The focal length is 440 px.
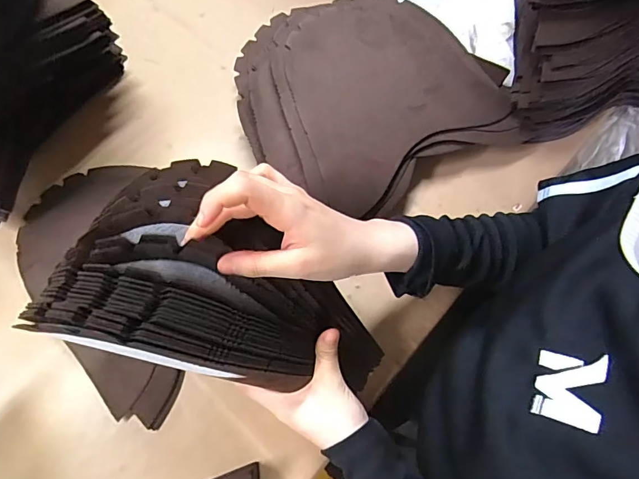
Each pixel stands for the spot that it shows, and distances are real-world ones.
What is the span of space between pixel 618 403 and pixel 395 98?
37.6 cm

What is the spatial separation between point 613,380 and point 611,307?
0.042 metres

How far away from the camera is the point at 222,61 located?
23.21 inches

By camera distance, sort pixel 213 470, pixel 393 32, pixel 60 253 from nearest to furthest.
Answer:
pixel 213 470
pixel 60 253
pixel 393 32

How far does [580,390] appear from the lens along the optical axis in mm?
253

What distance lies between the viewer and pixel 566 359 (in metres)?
0.269

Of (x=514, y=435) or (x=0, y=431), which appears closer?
(x=514, y=435)

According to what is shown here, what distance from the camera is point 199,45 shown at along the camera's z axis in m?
0.600

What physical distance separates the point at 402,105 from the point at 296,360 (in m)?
0.312

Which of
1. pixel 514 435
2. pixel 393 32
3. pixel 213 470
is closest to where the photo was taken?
pixel 514 435

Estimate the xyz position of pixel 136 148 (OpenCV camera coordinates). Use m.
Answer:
(-0.222, -0.110, 0.535)

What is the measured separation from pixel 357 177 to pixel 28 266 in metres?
0.364

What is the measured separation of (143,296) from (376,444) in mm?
226

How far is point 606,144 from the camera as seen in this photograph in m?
0.627

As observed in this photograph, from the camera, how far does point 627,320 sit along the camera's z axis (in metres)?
0.249

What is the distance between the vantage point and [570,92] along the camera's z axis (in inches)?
19.12

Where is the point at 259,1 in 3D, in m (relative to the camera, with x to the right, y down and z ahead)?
(-0.086, -0.335, 0.630)

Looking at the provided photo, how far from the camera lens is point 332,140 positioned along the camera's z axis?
481 mm

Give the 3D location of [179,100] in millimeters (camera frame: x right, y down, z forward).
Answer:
(-180, -178, 569)

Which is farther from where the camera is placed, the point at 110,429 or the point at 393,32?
the point at 393,32

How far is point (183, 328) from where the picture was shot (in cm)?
28.4

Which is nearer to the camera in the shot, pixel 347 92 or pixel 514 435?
pixel 514 435

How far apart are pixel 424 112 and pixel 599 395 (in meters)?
0.352
